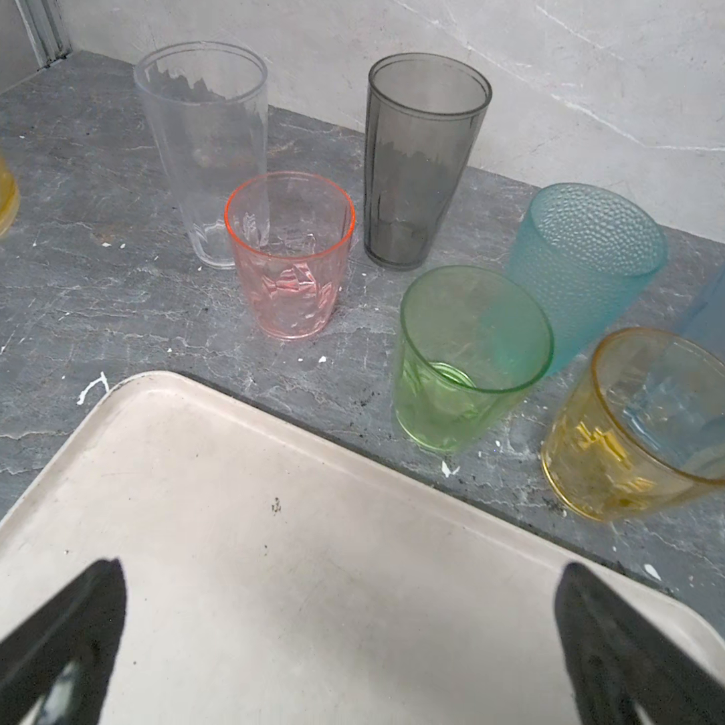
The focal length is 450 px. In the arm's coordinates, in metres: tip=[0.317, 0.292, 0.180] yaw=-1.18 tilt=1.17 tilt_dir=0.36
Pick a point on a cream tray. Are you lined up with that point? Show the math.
Cream tray: at (247, 548)
Where the gripper would land if it went straight down: (321, 670)
Error right in the image ≈ -0.044 m
Error up in the image ≈ 0.052 m
Image right, in the arm's axes = (cos(yaw), sin(yaw)) = (cos(-1.18), sin(-1.18)) = (0.381, -0.925)
Image up, in the arm's axes = (-sin(yaw), cos(yaw)) = (0.925, 0.381)
Move = error right · image right + error up · image up = -0.044 · (0.381, -0.925) + 0.052 · (0.925, 0.381) = (0.031, 0.061) m
Goal = tip + move = (0.317, 0.292) + (0.031, 0.061) = (0.348, 0.353) m
Length of the move = √(0.031² + 0.061²) = 0.068 m
Lined up (within 0.02 m)? 0.068 ≥ 0.02, so no
